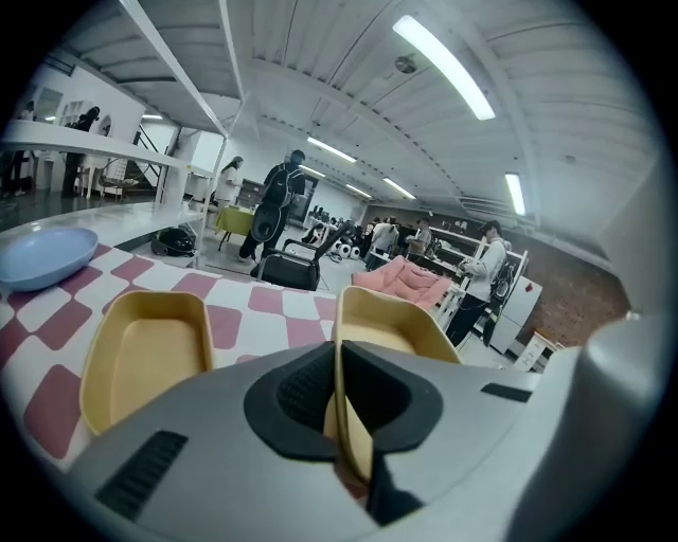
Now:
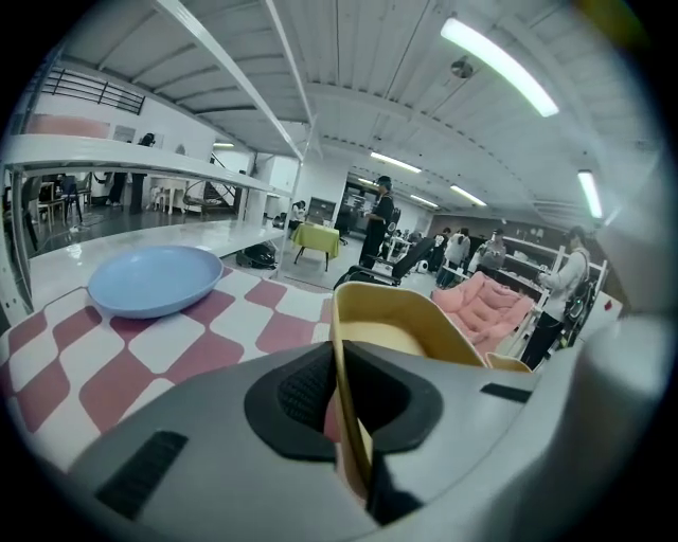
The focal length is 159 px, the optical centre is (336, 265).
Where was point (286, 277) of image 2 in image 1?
[208, 266]
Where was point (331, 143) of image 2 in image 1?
[268, 123]
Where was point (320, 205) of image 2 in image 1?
[252, 189]
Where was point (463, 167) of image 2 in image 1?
[397, 161]
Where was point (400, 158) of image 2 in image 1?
[338, 146]
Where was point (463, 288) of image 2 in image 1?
[384, 270]
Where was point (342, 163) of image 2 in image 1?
[279, 146]
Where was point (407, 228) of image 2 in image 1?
[341, 216]
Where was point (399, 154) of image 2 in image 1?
[337, 142]
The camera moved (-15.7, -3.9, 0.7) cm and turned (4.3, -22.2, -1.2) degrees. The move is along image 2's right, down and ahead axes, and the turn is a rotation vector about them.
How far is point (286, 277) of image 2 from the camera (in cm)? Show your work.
Match in image 1: (208, 266)
Lens distortion: too large to triangulate
Depth by eye ≈ 210.0 cm
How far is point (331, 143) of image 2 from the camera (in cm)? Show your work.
Match in image 1: (268, 123)
Lens distortion: too large to triangulate
Depth by eye ≈ 362.3 cm
